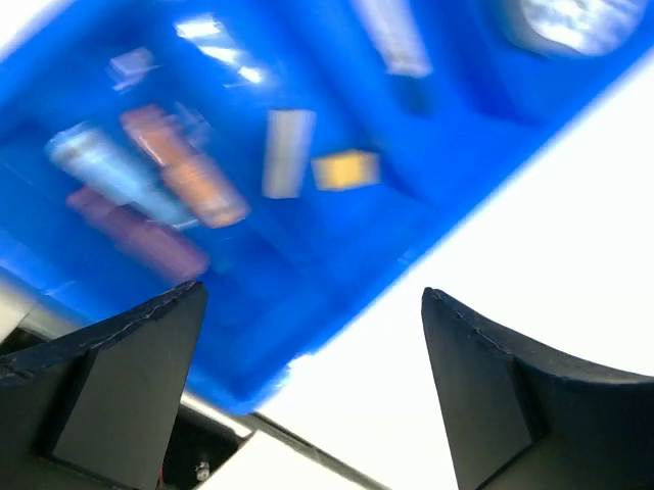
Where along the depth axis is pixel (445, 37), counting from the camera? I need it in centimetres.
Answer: ~24.8 cm.
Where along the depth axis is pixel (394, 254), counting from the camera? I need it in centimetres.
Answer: ~23.7 cm.
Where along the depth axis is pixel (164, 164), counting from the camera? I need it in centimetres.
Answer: ~23.6 cm.
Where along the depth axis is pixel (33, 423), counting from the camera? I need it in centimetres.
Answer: ~6.6 cm.
